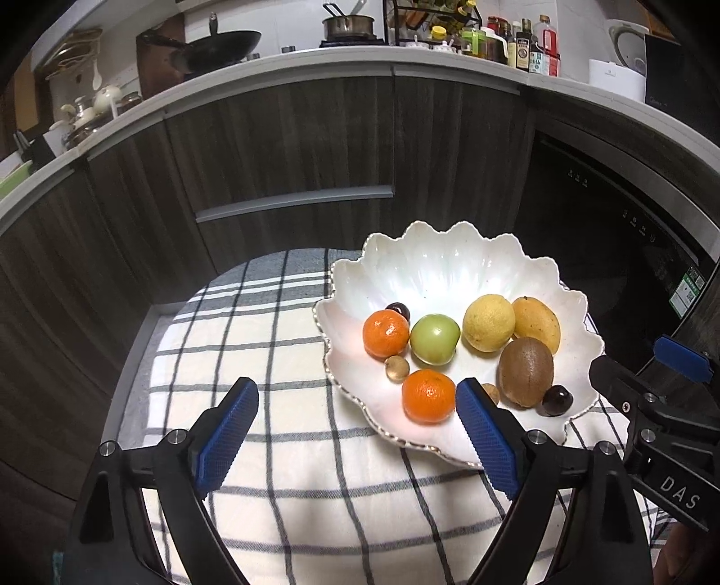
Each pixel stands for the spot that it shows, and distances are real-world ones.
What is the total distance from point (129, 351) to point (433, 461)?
3.557 feet

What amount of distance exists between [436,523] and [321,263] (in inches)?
13.97

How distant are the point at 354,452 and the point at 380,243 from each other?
226 millimetres

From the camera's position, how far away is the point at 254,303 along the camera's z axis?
351 mm

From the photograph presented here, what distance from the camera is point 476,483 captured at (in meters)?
0.186

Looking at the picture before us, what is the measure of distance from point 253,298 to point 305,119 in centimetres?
49.0

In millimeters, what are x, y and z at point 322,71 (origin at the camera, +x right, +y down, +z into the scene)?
(-79, -546, 467)

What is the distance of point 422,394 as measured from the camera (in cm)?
20.5

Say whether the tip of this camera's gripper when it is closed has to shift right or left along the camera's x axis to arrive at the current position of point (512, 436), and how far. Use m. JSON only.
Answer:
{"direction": "right", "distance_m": 0.048}

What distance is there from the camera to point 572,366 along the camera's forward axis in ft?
0.699

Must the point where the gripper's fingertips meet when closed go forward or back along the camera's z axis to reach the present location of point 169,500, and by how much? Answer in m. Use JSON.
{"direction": "back", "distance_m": 0.089}

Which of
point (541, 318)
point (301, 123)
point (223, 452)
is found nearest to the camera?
point (223, 452)

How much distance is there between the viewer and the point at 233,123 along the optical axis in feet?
1.743

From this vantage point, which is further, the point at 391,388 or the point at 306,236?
the point at 306,236

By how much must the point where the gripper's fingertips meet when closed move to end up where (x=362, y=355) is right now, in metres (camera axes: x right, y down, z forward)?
(0.006, 0.013, 0.135)

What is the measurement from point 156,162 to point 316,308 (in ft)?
2.427

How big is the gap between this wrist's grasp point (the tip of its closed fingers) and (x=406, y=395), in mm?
98

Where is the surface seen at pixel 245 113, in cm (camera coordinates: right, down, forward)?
(-27.6, -47.6, 51.9)

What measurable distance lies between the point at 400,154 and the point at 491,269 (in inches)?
18.79

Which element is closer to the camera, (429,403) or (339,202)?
(429,403)

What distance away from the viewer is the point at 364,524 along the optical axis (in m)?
0.171

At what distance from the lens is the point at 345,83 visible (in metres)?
0.495

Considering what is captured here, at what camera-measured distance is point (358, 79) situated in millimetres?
489

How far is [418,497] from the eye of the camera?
0.608ft

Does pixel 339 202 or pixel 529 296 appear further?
pixel 339 202

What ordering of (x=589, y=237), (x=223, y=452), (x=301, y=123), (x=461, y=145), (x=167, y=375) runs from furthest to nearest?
1. (x=461, y=145)
2. (x=301, y=123)
3. (x=589, y=237)
4. (x=167, y=375)
5. (x=223, y=452)

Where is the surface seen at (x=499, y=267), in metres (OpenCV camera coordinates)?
(0.182, -0.049, 0.317)
